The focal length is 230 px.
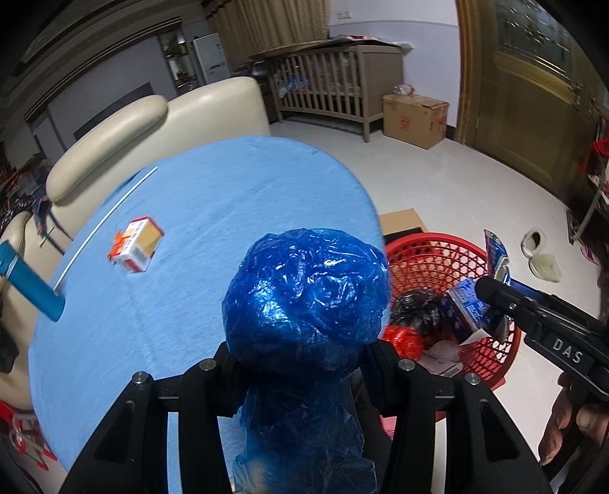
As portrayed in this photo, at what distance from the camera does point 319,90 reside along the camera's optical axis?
5.498ft

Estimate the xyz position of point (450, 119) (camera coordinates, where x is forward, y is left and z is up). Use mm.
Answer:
(1513, -1318, 1270)

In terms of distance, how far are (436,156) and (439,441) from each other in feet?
5.91

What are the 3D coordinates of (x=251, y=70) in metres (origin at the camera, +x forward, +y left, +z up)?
(2.588, 0.796, 2.874)

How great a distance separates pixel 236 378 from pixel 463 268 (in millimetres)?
378

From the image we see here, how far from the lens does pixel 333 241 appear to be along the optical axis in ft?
0.29

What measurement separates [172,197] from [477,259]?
58.5cm

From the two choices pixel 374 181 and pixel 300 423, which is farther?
pixel 374 181

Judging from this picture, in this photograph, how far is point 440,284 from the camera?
0.36 meters

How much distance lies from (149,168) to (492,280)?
867 mm

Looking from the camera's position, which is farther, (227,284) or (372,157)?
(372,157)

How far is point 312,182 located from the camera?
14.19 inches

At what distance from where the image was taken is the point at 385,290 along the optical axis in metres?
0.09

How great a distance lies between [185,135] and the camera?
65.0 centimetres

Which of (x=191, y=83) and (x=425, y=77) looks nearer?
(x=425, y=77)

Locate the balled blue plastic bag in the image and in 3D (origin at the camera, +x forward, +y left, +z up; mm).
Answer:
[305, 300], at (75, 0, -13)

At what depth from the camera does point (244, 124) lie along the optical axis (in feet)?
2.51

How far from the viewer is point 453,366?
220mm
